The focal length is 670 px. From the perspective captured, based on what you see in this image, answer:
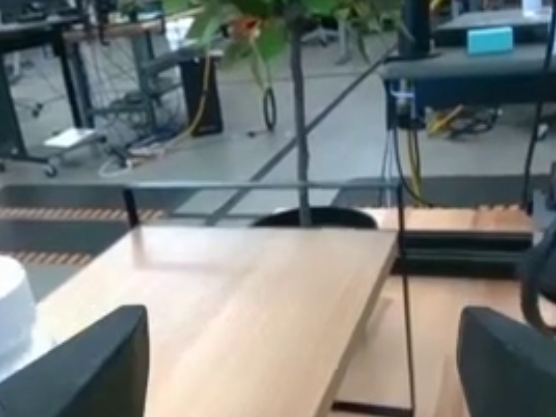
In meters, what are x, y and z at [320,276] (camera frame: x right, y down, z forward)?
(0.024, 0.039, 0.389)

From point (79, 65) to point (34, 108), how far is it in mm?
574

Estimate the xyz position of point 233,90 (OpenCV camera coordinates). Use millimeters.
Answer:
(-339, -880, 5020)

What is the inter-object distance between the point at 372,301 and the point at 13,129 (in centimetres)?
439.3

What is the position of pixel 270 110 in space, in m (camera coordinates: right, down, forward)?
(-0.056, -0.657, 4.562)

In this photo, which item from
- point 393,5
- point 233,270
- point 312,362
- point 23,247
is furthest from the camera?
point 23,247

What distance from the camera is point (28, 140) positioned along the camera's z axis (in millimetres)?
4710

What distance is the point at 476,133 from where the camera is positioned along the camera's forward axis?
12.851ft

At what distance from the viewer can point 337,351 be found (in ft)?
1.031

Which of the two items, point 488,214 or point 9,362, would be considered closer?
point 9,362

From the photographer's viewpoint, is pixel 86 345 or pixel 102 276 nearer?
pixel 86 345

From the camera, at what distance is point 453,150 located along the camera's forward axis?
3.690 meters

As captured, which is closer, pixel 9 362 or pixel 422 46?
pixel 9 362

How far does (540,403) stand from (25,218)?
12.358 feet

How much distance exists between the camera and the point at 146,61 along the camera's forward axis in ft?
15.470

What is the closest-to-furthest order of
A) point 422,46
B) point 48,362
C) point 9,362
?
point 48,362 → point 9,362 → point 422,46

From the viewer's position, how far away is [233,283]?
39.6cm

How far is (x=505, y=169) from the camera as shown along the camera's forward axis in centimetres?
335.6

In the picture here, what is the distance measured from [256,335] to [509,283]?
389mm

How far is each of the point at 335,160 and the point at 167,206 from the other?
2.979 ft

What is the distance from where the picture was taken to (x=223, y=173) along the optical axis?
3885mm

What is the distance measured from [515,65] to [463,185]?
2350 mm

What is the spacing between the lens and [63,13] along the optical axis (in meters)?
3.996
